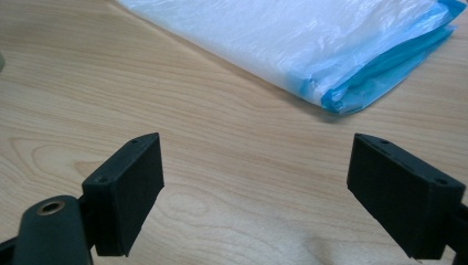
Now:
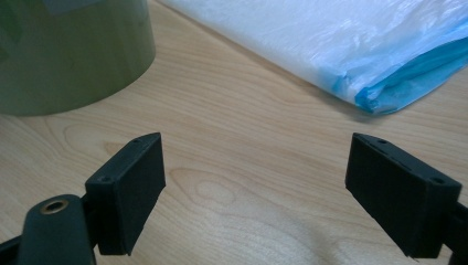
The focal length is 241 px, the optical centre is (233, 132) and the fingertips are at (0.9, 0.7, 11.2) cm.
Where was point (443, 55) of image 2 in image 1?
[402, 53]
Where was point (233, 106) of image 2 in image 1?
[205, 115]
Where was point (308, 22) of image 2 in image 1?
[275, 25]
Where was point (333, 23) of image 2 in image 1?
[300, 24]
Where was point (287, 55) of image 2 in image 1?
[256, 61]
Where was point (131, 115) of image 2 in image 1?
[103, 132]
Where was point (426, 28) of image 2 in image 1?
[385, 27]
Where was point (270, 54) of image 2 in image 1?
[240, 61]
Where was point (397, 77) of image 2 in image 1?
[361, 77]
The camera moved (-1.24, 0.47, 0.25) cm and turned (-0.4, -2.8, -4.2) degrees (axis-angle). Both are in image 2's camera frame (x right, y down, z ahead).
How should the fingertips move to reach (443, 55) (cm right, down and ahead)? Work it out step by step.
In image 1: (402, 53)
Lens distortion: small
With the camera's turn undone = (402, 53) rotated by (0.4, 2.8, 4.2) degrees = (426, 62)
Shift in x = 426 - 443 = -17 px
Pixels from centre = 426 - 233 = 193 px
Depth = (focal length × move right - pixels from centre × move ahead) / shift = (241 × (-1.24) - 193 × 0.25) / (-17) = (-298.84 - 48.25) / (-17) = -347.09 / (-17) = 20.4 cm
Right of the camera = (x - centre x) × depth / focal length = (443 - 233) × 20.4 / 241 = 17.8 cm
Down from the camera = (y - centre y) × depth / focal length = (55 - 132) × 20.4 / 241 = -6.5 cm
Offset = (right, down, depth) - fingertips = (17.8, -6.5, 20.4) - (0.9, 0.7, 11.2) = (16.9, -7.2, 9.2) cm
If I closed now, would that point be between the fingertips? no
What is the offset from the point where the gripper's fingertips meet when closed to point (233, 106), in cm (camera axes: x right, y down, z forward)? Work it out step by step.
In image 1: (205, 115)
Lens distortion: small
With the camera's turn undone = (205, 115) rotated by (0.4, 2.8, 4.2) degrees = (218, 112)
Shift in x = 218 - 233 = -15 px
Pixels from centre = 218 - 233 = -15 px
Depth = (focal length × move right - pixels from centre × move ahead) / shift = (241 × (-1.24) - (-15) × 0.25) / (-15) = (-298.84 - (-3.75)) / (-15) = -295.09 / (-15) = 19.7 cm
Right of the camera = (x - centre x) × depth / focal length = (233 - 233) × 19.7 / 241 = 0.0 cm
Down from the camera = (y - centre y) × depth / focal length = (106 - 132) × 19.7 / 241 = -2.1 cm
Offset = (right, down, depth) - fingertips = (0.0, -2.1, 19.7) - (0.9, 0.7, 11.2) = (-0.9, -2.8, 8.5) cm
If I closed now, would that point be between the fingertips? no
